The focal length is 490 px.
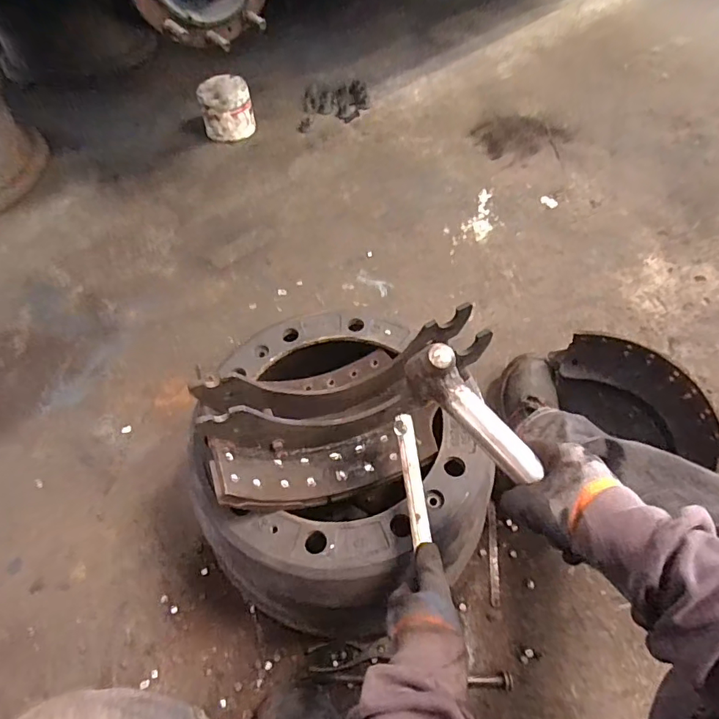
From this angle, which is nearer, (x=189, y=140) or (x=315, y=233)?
(x=315, y=233)

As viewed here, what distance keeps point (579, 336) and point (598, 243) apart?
520 millimetres

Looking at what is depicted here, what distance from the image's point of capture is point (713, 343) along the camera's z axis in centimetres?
105.4

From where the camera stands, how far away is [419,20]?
2067 millimetres

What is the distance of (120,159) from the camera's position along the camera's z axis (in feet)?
5.09

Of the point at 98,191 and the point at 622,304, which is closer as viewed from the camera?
the point at 622,304

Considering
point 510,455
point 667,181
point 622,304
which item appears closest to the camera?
point 510,455

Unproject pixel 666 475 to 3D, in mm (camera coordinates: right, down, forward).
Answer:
(368, 139, 584)

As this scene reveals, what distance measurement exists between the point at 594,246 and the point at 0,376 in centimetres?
141.5

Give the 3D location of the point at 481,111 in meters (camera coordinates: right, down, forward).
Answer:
(0.412, -0.838, 1.651)

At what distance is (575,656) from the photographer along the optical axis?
720 mm

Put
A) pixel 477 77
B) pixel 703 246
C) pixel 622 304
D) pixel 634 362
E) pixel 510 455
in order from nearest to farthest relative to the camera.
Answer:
1. pixel 510 455
2. pixel 634 362
3. pixel 622 304
4. pixel 703 246
5. pixel 477 77

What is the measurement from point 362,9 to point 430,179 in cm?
105.2

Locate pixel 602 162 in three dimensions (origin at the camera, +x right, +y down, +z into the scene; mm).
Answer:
(719, -583, 1444)

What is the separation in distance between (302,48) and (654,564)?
84.45 inches

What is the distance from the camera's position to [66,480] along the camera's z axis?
0.89 m

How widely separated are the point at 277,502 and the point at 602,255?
3.430 ft

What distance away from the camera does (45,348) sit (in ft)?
3.56

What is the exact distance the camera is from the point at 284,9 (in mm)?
1840

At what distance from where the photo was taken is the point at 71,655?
2.400ft

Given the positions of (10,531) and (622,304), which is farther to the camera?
(622,304)

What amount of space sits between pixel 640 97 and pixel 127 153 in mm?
1747

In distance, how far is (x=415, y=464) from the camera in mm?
573
